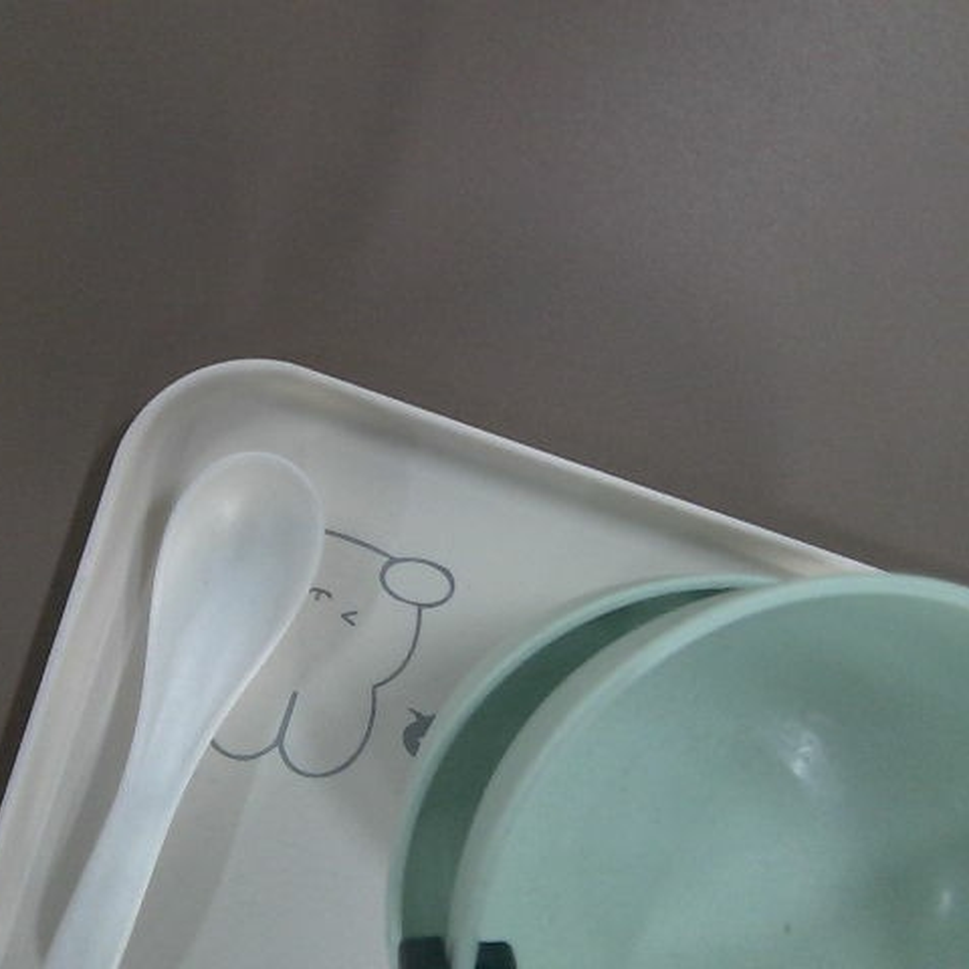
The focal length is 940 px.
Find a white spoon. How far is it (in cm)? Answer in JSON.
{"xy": [243, 529], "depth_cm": 21.8}
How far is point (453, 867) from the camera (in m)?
0.216
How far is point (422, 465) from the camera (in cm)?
23.8
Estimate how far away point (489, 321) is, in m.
0.239
